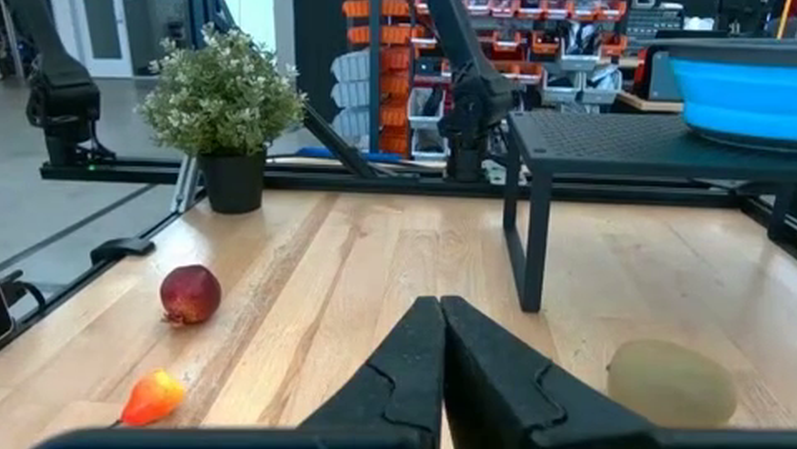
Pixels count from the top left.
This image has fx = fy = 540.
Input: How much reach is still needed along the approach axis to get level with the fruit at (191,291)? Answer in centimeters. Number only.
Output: 28.3
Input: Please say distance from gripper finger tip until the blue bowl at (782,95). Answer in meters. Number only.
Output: 0.430
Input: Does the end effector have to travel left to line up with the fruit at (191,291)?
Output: yes
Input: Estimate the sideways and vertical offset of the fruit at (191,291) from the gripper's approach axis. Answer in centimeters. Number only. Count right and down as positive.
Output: [-16.4, 14.3]
